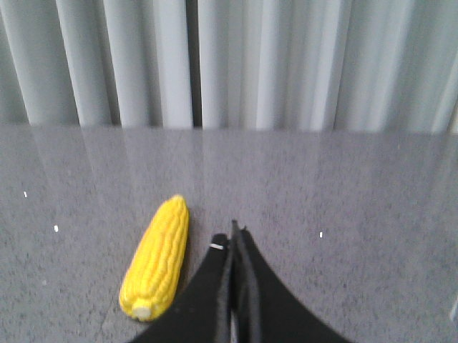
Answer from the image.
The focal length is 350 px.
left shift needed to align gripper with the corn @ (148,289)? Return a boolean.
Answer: true
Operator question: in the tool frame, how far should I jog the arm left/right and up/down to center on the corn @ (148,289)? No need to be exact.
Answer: 3 in left and 6 in down
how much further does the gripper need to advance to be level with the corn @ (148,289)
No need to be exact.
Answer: ~6 in
